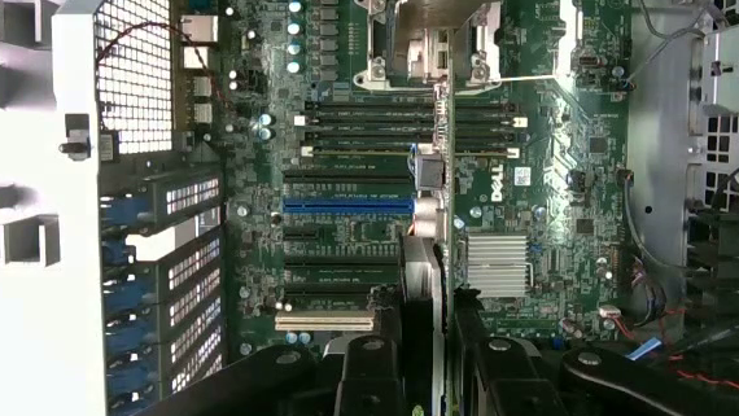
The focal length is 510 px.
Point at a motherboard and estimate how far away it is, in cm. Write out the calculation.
Location: (476, 139)
Endpoints: (196, 133), (625, 127)
Size in the image = sqrt((625 - 196)^2 + (133 - 127)^2) = 429 px
True size ≈ 30.0 cm
Distance = focal length * true size / size in the image = 510 * 30.0 / 429 = 35.7 cm
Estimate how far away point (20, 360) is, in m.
0.378
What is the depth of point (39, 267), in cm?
33.8
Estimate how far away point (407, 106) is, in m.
0.355
